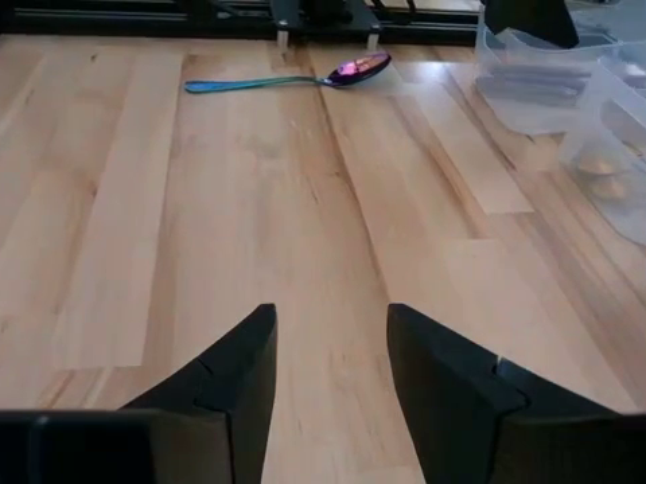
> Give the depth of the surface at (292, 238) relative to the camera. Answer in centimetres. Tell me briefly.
Roughly 28.7 cm from the viewpoint.
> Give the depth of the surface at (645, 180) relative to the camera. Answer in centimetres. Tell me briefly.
Roughly 29.9 cm from the viewpoint.
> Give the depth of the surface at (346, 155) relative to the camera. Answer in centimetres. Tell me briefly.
Roughly 36.2 cm from the viewpoint.
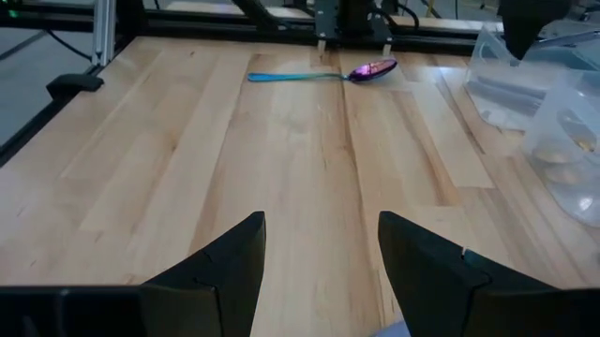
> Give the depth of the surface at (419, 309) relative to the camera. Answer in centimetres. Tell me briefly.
Roughly 7.9 cm from the viewpoint.
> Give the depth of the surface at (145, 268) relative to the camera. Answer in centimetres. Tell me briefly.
Roughly 21.8 cm from the viewpoint.
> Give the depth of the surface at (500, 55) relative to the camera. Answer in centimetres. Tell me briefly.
Roughly 38.4 cm from the viewpoint.
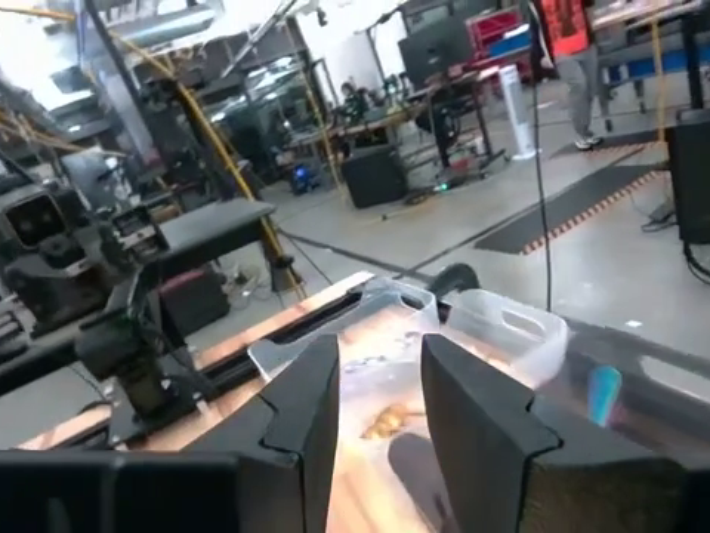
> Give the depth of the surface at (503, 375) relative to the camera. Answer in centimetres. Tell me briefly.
Roughly 8.4 cm from the viewpoint.
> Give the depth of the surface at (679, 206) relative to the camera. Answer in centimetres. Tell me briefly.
Roughly 207.6 cm from the viewpoint.
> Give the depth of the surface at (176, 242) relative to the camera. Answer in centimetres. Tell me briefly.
Roughly 104.2 cm from the viewpoint.
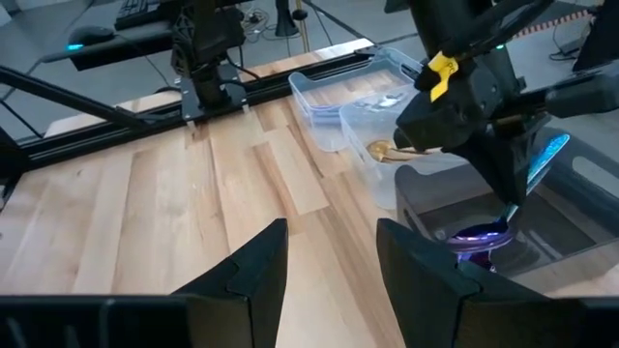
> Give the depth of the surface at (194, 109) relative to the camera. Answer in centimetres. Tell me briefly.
Roughly 59.1 cm from the viewpoint.
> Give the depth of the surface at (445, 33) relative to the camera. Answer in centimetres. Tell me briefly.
Roughly 23.7 cm from the viewpoint.
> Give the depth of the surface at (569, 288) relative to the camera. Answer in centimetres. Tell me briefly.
Roughly 28.9 cm from the viewpoint.
